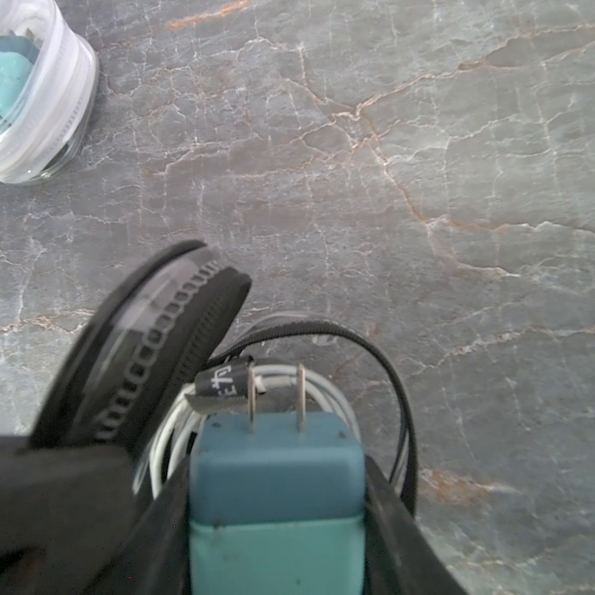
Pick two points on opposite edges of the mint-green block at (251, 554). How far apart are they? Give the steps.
Actual size ~ 3.8 cm
Edge pixels: (190, 554), (364, 554)
Apparent size = 364 - 190 = 174 px
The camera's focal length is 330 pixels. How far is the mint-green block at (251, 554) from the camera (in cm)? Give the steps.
Depth = focal length * actual size / apparent size = 330 * 3.8 / 174 = 7.2 cm
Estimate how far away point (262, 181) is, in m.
0.17
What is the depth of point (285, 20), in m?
0.20
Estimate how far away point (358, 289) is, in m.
0.15
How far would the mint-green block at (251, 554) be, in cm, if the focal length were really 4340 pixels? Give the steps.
Depth = focal length * actual size / apparent size = 4340 * 3.8 / 174 = 94.8 cm
